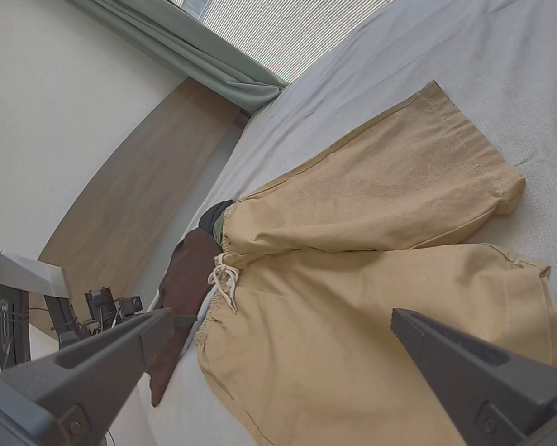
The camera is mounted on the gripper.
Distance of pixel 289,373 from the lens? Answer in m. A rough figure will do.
0.21 m.
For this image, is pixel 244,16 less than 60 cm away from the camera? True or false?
False.
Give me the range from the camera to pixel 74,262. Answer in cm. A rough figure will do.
74 cm.
